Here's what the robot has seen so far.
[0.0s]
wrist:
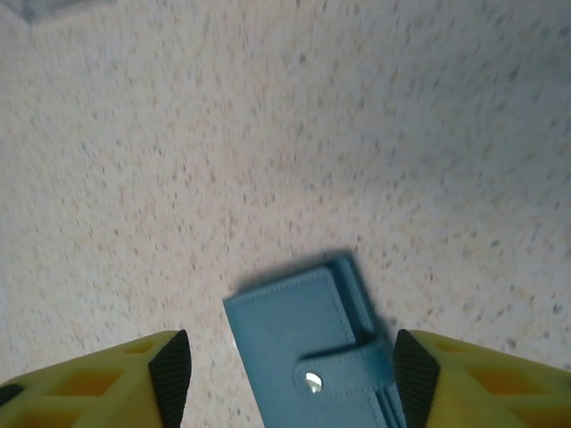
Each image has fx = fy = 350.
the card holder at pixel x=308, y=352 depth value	18.1 centimetres.
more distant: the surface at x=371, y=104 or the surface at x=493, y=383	The surface at x=371, y=104.
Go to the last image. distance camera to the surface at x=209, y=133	21.6 centimetres.
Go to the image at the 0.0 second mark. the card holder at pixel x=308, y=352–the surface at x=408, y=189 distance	9.7 centimetres.
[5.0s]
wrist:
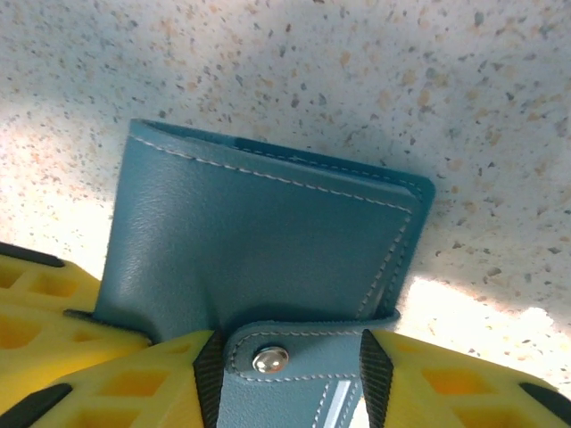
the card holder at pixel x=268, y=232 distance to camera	8.3 centimetres.
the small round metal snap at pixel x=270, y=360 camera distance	9.2 centimetres.
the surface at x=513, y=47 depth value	8.6 centimetres.
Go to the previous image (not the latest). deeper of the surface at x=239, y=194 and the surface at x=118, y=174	The surface at x=118, y=174.
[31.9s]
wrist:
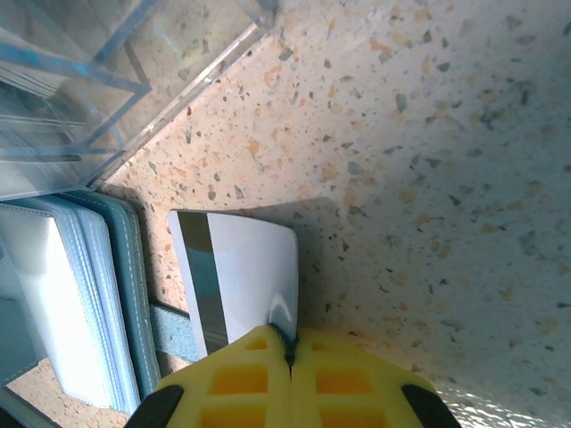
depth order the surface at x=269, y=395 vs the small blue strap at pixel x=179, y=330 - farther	The small blue strap at pixel x=179, y=330.
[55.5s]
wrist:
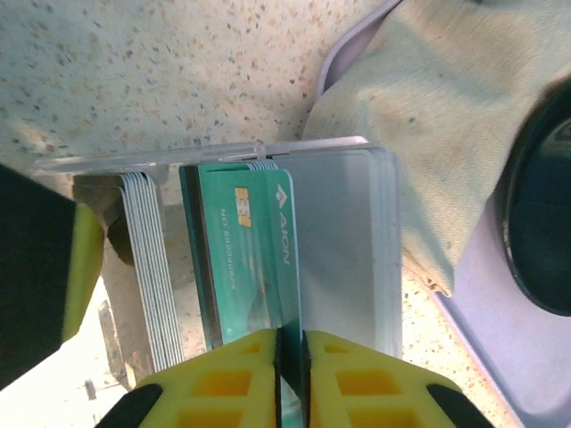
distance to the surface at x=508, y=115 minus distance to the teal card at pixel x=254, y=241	8.6 centimetres.
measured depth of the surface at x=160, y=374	6.8 centimetres.
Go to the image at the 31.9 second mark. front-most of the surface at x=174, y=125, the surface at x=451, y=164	The surface at x=451, y=164.
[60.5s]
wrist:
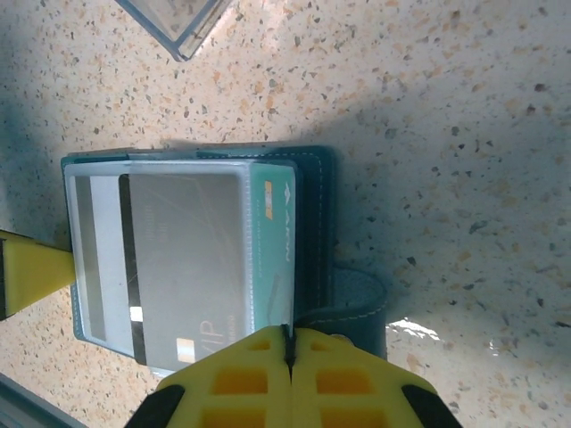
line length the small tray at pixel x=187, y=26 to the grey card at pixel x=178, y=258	9.1 centimetres.
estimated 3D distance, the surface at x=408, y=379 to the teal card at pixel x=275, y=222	6.3 centimetres.
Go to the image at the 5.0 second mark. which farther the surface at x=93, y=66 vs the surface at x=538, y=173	The surface at x=93, y=66.
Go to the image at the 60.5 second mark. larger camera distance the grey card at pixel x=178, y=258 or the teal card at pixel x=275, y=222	The grey card.
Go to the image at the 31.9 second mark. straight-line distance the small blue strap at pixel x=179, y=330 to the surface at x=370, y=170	9.4 centimetres.
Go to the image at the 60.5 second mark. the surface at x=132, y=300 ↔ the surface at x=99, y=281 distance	2.7 centimetres.
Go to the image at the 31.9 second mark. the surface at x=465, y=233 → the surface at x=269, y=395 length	4.7 centimetres.
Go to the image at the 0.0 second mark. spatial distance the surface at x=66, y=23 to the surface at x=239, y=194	21.1 centimetres.
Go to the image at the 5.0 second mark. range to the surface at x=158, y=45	13.8 centimetres.
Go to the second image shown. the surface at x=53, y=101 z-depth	18.0 centimetres.
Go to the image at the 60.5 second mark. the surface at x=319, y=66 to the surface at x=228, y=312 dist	9.3 centimetres.
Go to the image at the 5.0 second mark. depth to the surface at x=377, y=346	7.9 centimetres.
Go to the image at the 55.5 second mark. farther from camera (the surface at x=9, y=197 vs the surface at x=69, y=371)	The surface at x=69, y=371.
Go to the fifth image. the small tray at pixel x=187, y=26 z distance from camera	13.6 centimetres.
